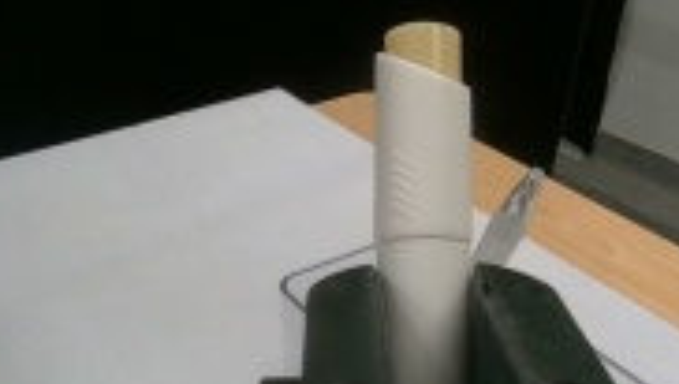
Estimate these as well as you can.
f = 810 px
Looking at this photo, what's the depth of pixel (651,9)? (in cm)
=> 181.2 cm
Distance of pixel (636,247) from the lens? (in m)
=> 0.500 m
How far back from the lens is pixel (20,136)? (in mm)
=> 994 mm
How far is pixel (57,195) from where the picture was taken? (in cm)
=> 50.3 cm
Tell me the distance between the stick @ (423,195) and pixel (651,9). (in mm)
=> 1882 mm
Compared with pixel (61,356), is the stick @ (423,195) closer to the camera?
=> yes
